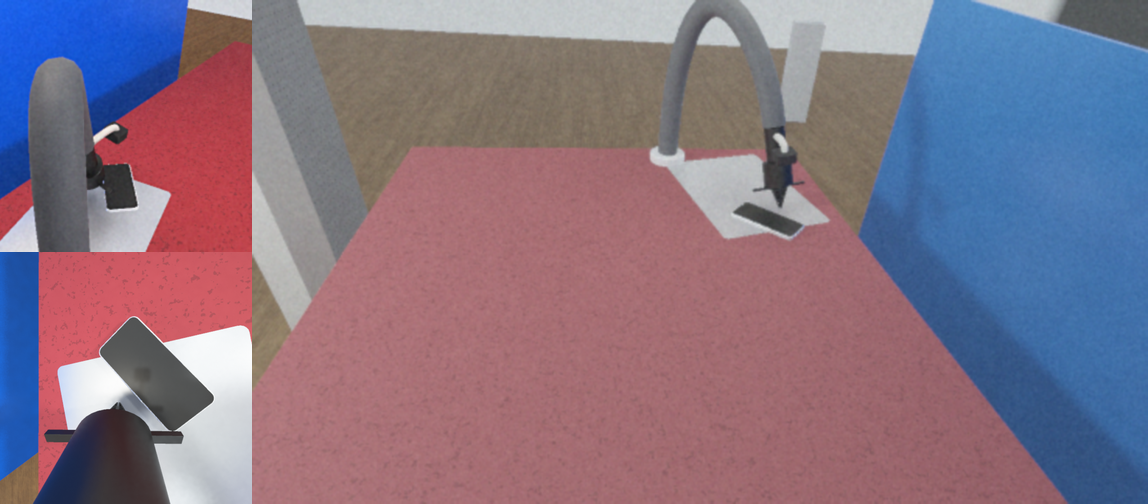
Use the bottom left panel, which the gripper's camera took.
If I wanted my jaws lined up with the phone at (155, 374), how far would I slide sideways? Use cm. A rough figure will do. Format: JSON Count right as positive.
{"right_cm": 5}
